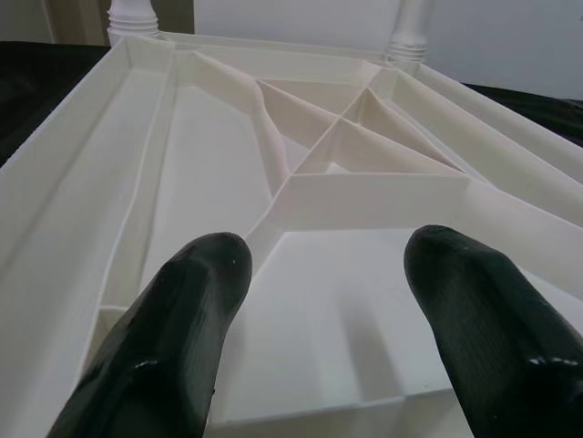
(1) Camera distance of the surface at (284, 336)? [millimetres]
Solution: 127 millimetres.
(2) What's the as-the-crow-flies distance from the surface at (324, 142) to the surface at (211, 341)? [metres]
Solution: 0.167 metres.
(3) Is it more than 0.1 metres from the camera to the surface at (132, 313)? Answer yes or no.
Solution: No.
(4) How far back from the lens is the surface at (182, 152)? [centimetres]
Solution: 21.7 centimetres.
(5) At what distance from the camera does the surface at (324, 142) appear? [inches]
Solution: 8.8 inches.
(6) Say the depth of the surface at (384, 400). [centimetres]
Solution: 11.0 centimetres.
